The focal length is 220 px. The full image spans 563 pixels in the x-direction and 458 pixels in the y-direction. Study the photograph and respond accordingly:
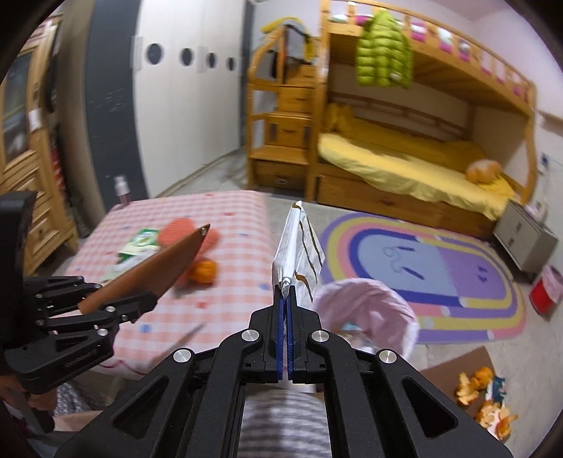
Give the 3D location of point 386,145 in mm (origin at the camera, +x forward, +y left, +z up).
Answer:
(1871, -1027, 952)

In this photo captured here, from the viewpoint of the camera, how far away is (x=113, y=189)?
0.975 meters

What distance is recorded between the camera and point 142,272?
15.0 cm

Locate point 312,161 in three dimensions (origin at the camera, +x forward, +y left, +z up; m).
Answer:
(1.308, -0.182, 0.498)

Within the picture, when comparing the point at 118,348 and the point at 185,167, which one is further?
the point at 185,167

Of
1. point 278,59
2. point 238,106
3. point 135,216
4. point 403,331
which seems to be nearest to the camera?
point 403,331

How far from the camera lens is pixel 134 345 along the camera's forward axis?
205 mm

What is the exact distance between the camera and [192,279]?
290 millimetres

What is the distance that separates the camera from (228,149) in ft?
7.399

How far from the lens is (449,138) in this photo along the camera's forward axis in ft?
6.405

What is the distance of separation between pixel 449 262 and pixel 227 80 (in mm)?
2495

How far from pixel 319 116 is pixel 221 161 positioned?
1.376 meters

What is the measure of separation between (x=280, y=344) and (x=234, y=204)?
1.532 feet

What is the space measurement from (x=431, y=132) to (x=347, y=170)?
1.875 meters

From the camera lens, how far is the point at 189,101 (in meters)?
1.393

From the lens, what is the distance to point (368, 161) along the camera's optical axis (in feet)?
3.978

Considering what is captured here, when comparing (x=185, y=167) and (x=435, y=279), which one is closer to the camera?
(x=435, y=279)

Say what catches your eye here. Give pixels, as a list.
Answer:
- white wrapper [299,246]
- bunk bed [405,159]
